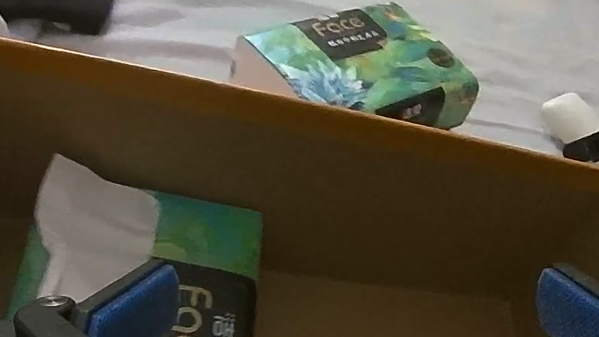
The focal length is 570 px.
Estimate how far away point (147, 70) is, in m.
0.172
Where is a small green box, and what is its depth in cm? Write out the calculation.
Location: (368, 59)
Edge pixels: (259, 32), (475, 77)
Size in the image = sqrt((475 - 259)^2 + (77 - 32)^2) = 221 px
True size: about 13.5 cm
Depth = focal length * true size / size in the image = 570 * 13.5 / 221 = 34.8 cm
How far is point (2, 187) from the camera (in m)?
0.203
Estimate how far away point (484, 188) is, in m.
0.213
